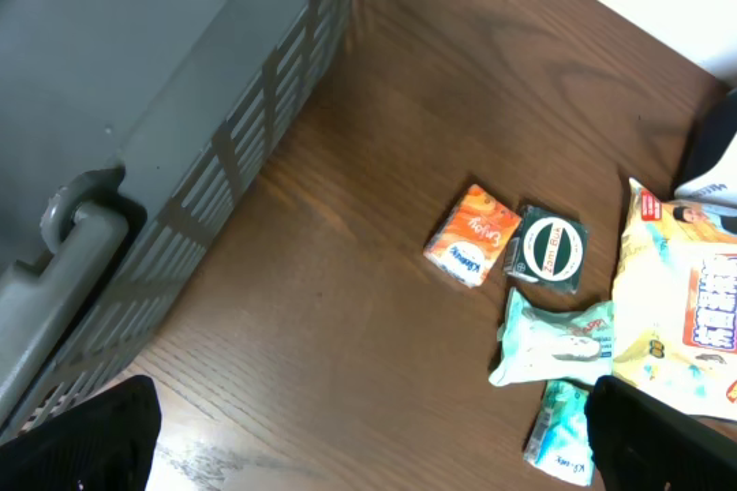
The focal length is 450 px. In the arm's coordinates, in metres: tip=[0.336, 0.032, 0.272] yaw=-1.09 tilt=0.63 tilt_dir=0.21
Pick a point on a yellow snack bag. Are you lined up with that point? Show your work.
Yellow snack bag: pixel (695, 293)
Spot straight below the gripper: (303, 336)
Error right in the picture ~ 0.329 m
Error up in the picture ~ 0.038 m
Picture right, in the arm's axes = (cos(yaw), sin(yaw)) = (cos(-1.09), sin(-1.09)) = (0.462, -0.887)
Picture up, in the arm's axes = (-sin(yaw), cos(yaw)) = (0.887, 0.462)
Move = error right * picture right + error up * picture up = 0.329 * (0.462, -0.887) + 0.038 * (0.887, 0.462) = (0.186, -0.274) m
Target = tip + move = (0.336, 0.032) + (0.186, -0.274) = (0.522, -0.242) m
Length of the move = sqrt(0.186**2 + (-0.274)**2) = 0.331 m
Lined up (within 0.02 m)? 0.331 >= 0.02, so no
